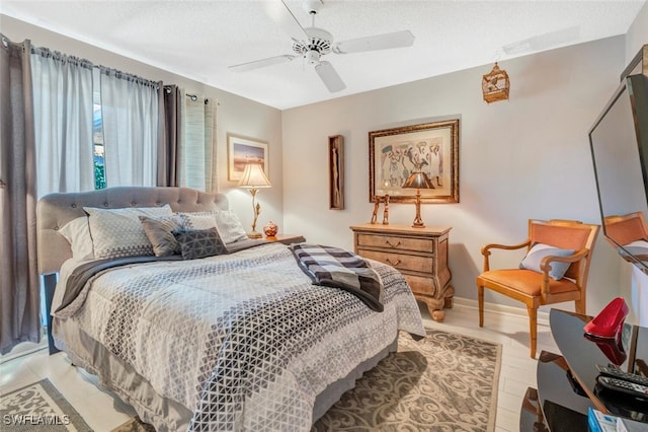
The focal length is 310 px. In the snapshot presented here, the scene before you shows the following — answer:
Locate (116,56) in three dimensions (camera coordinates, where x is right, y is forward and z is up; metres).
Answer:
(-1.88, 2.84, 1.45)

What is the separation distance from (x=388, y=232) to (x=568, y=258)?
1.45 metres

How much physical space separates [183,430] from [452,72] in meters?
3.64

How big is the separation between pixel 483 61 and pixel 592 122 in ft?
3.57

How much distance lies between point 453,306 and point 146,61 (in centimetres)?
398

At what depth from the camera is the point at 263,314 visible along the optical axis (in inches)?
51.8

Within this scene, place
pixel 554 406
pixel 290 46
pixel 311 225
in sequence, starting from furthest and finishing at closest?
pixel 311 225 → pixel 290 46 → pixel 554 406

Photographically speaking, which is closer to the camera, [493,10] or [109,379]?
[109,379]

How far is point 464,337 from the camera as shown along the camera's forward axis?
2609 millimetres

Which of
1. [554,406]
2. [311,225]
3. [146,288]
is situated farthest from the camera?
[311,225]

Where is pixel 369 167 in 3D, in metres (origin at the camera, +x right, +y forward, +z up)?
(0.56, 3.87, 0.60)

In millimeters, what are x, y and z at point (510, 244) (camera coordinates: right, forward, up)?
(1829, 3051, -282)

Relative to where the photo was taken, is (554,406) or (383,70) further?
(383,70)

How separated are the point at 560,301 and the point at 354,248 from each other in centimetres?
182

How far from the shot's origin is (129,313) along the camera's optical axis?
5.15 feet

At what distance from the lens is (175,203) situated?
3.09 metres

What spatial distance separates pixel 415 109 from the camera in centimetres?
350

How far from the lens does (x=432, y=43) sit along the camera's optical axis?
2648 millimetres

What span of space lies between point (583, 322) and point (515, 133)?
6.75 feet

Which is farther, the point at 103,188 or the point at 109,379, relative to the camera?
the point at 103,188

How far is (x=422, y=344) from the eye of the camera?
8.14ft

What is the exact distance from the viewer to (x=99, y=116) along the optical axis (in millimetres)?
2729

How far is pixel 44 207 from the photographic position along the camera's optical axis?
230 centimetres
